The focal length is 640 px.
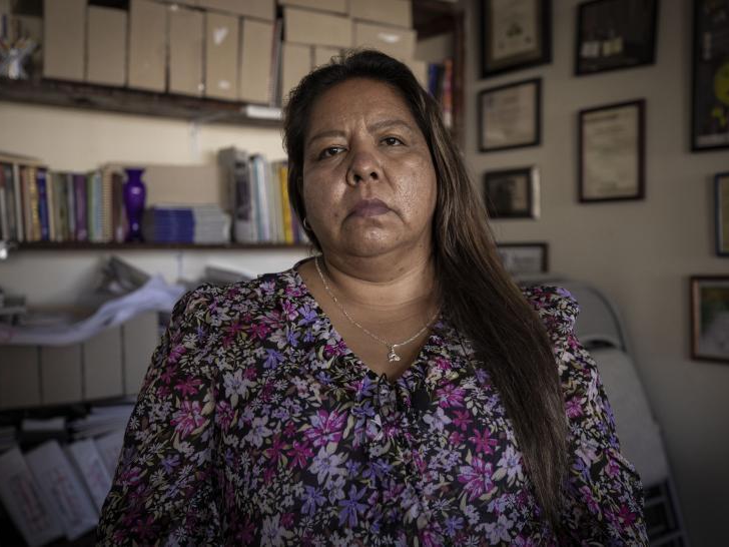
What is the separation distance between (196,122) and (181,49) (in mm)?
443

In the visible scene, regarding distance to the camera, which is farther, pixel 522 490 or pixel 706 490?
pixel 706 490

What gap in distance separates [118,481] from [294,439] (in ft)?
0.98

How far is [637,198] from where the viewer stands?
230 cm

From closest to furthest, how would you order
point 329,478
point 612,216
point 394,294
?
1. point 329,478
2. point 394,294
3. point 612,216

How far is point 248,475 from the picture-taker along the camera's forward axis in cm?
105

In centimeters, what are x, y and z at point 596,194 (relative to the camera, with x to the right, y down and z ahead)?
(88, -30, 243)

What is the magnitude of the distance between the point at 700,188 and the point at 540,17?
96cm

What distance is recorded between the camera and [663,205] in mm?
2239

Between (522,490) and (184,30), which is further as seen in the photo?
(184,30)

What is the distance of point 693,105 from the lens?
7.00 ft

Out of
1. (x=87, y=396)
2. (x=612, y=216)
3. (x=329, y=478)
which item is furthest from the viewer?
(x=612, y=216)

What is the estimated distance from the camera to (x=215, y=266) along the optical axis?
2653mm

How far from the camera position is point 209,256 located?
8.69ft

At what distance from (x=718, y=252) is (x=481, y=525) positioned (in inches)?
59.4

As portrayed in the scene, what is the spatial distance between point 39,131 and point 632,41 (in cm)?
214

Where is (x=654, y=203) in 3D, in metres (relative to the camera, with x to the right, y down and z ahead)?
(1.03, -0.25, 2.26)

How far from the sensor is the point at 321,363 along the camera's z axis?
44.3 inches

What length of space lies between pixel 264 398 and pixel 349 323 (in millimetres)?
243

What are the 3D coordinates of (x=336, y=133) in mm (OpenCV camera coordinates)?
(-54, -273, 1249)

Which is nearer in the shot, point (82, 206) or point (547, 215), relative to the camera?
point (82, 206)

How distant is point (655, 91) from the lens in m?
2.25

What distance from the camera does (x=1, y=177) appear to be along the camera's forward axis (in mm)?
1962
